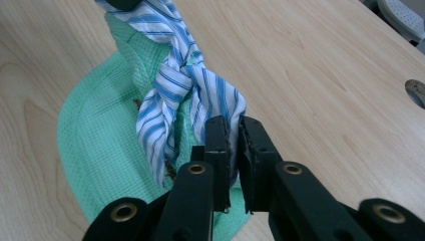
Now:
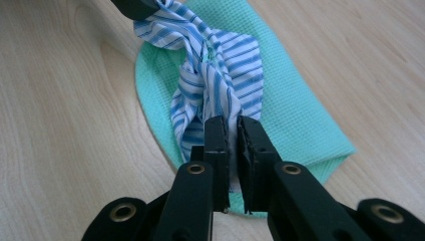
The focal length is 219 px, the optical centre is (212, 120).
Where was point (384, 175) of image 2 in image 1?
hidden
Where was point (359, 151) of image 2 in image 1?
hidden
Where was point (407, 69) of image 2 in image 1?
[345, 98]
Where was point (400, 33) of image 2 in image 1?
[341, 60]
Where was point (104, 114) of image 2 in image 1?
[20, 181]
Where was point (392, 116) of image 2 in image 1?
[326, 151]
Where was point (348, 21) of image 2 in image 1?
[289, 52]
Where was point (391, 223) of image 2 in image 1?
on the gripper
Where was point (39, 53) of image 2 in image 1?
out of view
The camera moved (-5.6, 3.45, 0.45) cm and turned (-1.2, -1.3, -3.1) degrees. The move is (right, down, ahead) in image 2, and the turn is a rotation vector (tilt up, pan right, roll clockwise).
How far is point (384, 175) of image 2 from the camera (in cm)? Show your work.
Match in image 1: hidden, so can't triangulate
Depth: about 17.2 cm
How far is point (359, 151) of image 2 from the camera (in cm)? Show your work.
Match in image 1: hidden, so can't triangulate
Depth: about 17.7 cm
